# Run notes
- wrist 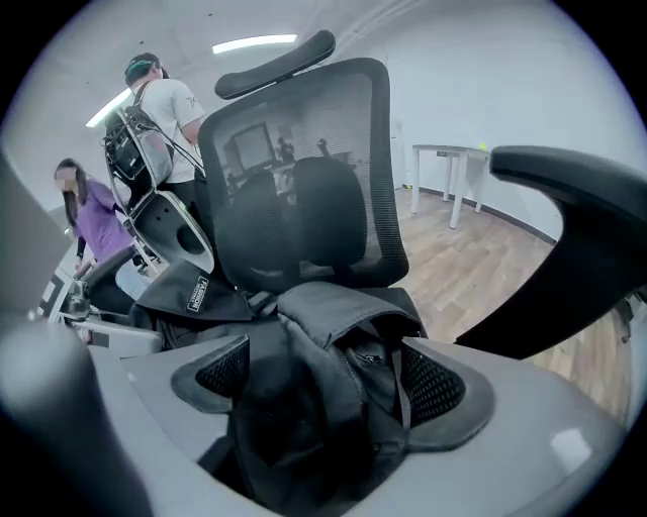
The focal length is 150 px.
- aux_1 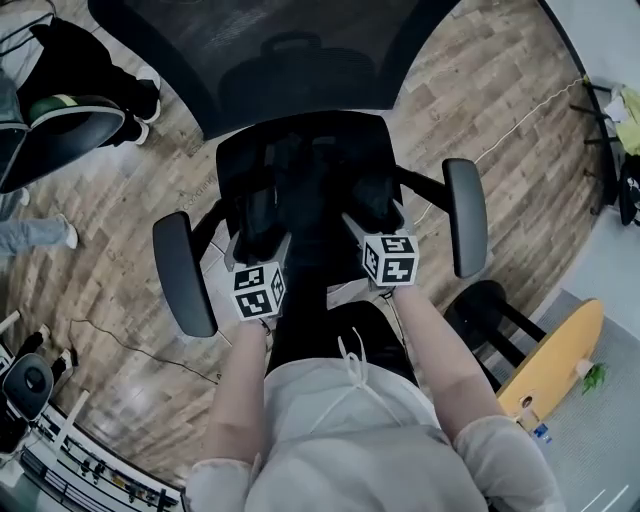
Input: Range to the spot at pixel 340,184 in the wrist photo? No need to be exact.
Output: 0.27 m
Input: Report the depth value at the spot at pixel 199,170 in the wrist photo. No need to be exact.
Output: 0.51 m
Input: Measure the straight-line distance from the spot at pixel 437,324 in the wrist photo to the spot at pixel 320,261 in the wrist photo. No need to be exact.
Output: 0.70 m
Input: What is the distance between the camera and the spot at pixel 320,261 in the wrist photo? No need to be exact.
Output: 0.34 m
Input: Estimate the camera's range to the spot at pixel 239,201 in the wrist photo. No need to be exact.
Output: 0.32 m
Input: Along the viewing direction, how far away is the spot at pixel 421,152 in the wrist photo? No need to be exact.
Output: 1.84 m
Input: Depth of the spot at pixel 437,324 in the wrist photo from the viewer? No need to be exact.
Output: 0.61 m
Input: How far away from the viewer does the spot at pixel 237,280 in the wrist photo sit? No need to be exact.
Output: 0.40 m
